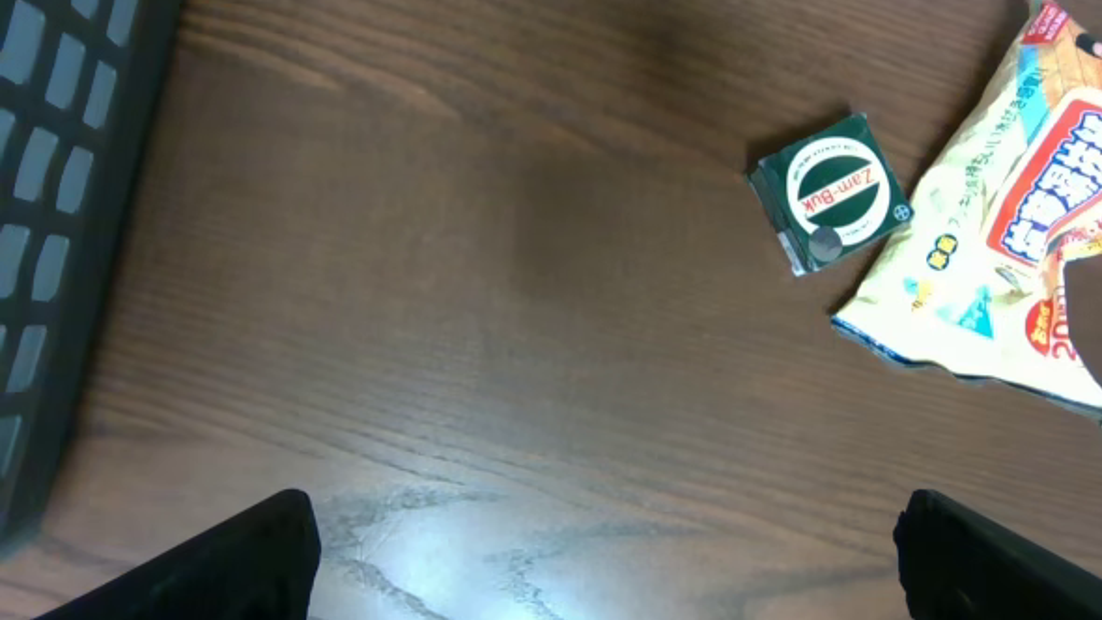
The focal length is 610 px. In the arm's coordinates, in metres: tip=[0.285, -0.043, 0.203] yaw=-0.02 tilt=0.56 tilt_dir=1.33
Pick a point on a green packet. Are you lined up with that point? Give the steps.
Green packet: at (828, 187)
Spot straight below the gripper: (544, 416)
Gap right in the picture ~ 0.140 m
Gap up in the picture ~ 0.116 m
Picture right, in the arm's axes = (cos(yaw), sin(yaw)) = (cos(-0.02), sin(-0.02)) = (1.000, -0.020)
Picture up, in the arm's axes = (-sin(yaw), cos(yaw)) = (0.020, 1.000)
Move = gap right * picture right + gap up * picture up = 0.140 * (1.000, -0.020) + 0.116 * (0.020, 1.000) = (0.142, 0.113) m
New position = tip + move = (0.285, -0.043) + (0.142, 0.113) = (0.427, 0.070) m
Length of the move = sqrt(0.142**2 + 0.113**2) = 0.181 m
Lined up (within 0.02 m)? 0.181 >= 0.02, so no
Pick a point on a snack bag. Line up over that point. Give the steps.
Snack bag: at (1059, 170)
Spot straight below the gripper: (544, 416)
Gap right in the picture ~ 0.239 m
Gap up in the picture ~ 0.119 m
Picture right, in the arm's axes = (cos(yaw), sin(yaw)) = (cos(-0.02), sin(-0.02)) = (1.000, -0.020)
Picture up, in the arm's axes = (-sin(yaw), cos(yaw)) = (0.020, 1.000)
Move = gap right * picture right + gap up * picture up = 0.239 * (1.000, -0.020) + 0.119 * (0.020, 1.000) = (0.241, 0.114) m
New position = tip + move = (0.285, -0.043) + (0.241, 0.114) = (0.526, 0.071) m
Length of the move = sqrt(0.241**2 + 0.114**2) = 0.267 m
Lined up already (within 0.02 m)? 0.267 >= 0.02, so no
